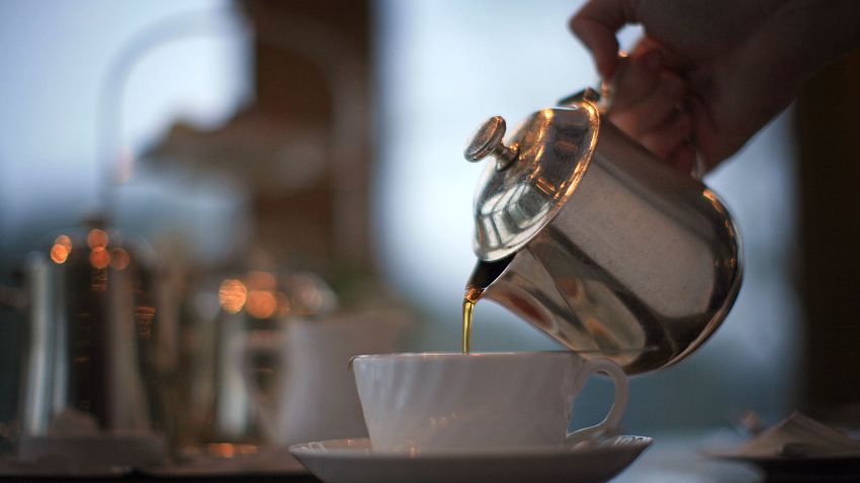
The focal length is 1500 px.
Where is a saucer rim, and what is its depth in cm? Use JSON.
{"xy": [467, 453], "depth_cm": 52.8}
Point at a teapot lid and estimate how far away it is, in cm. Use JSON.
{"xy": [528, 174], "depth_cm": 64.9}
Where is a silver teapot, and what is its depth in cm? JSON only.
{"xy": [599, 238], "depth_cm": 63.7}
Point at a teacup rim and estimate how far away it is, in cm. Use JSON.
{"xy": [462, 356], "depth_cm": 58.1}
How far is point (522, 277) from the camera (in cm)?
64.2
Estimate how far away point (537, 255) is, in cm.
63.4
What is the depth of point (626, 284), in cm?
64.1
